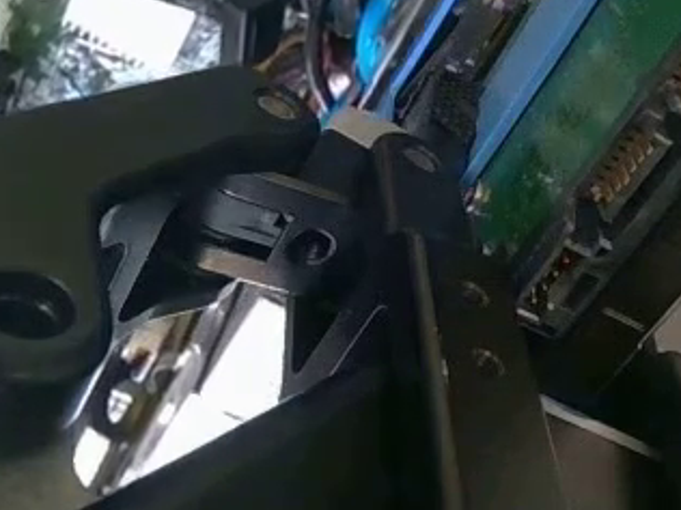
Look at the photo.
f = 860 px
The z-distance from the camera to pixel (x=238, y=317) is 26.1 cm.
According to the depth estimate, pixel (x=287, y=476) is 7.2 cm from the camera.
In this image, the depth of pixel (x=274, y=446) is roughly 7.5 cm.
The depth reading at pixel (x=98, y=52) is 36.4 cm.
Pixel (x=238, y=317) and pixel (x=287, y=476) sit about 19.0 cm from each other.
